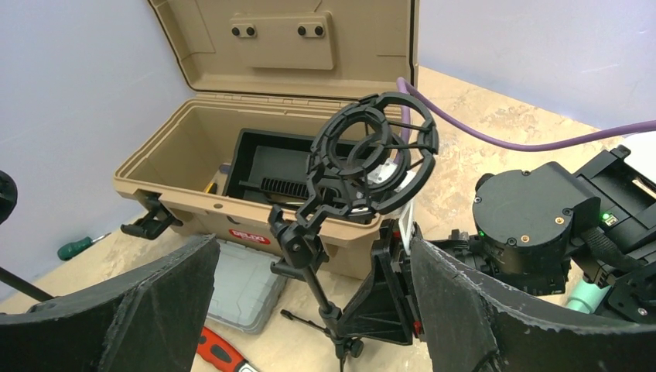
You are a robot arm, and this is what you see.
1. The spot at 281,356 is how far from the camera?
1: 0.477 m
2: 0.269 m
1
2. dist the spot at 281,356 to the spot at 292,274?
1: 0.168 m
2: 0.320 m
1
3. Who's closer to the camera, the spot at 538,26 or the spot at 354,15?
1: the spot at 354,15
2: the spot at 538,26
1
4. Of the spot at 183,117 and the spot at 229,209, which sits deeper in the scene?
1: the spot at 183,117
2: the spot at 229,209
1
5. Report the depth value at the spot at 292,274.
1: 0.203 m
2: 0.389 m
2
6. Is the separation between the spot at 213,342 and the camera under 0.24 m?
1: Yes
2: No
2
